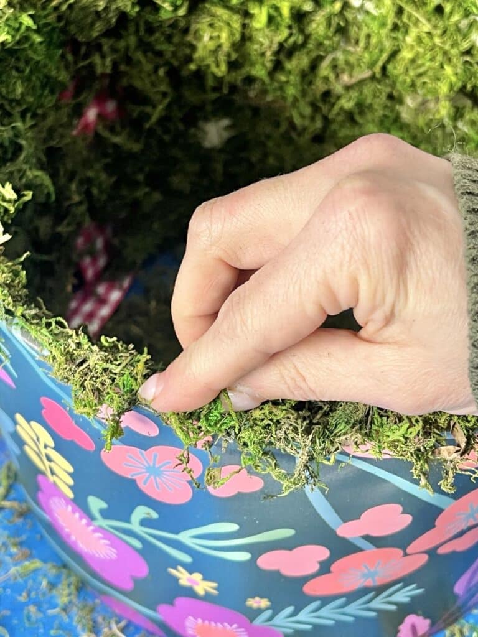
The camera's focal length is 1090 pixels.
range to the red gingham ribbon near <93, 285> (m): 0.538
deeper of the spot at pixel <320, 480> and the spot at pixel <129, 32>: spot at pixel <129, 32>
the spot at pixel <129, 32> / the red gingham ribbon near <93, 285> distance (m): 0.129
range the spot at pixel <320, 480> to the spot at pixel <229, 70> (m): 0.230
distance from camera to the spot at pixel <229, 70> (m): 0.500
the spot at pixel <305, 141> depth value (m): 0.520
